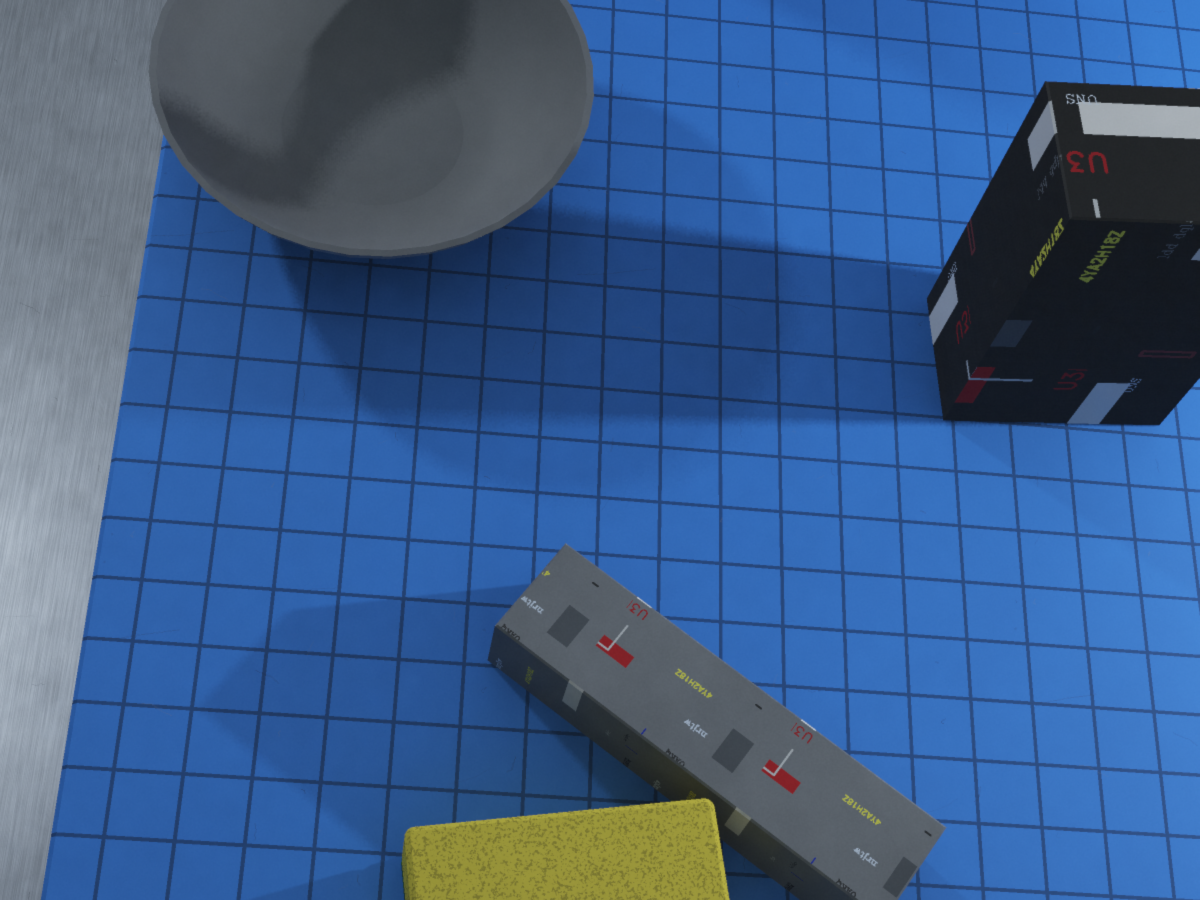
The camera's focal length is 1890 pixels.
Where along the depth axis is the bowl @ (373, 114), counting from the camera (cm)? 82.7 cm
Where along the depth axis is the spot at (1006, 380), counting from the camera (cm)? 76.8 cm
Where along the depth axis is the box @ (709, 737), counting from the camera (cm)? 68.3 cm
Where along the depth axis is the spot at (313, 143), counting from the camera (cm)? 81.6 cm
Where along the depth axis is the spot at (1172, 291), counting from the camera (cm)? 70.9 cm
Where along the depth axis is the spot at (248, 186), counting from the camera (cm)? 78.9 cm
